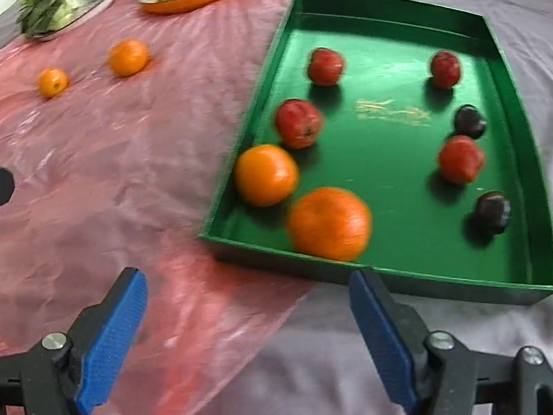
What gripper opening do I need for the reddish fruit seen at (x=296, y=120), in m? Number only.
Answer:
0.033
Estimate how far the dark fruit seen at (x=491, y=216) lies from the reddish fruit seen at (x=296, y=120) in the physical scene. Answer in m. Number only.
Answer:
0.145
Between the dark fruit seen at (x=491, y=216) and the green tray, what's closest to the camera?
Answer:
dark fruit
